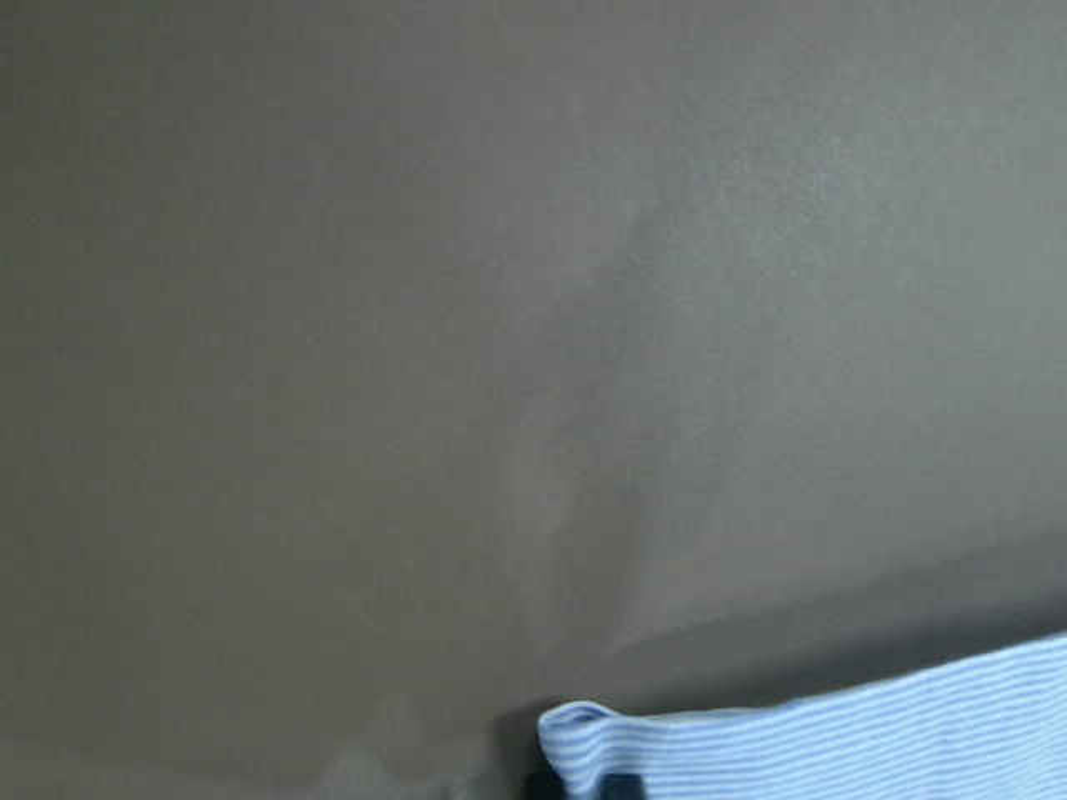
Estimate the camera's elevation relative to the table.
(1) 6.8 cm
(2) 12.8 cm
2

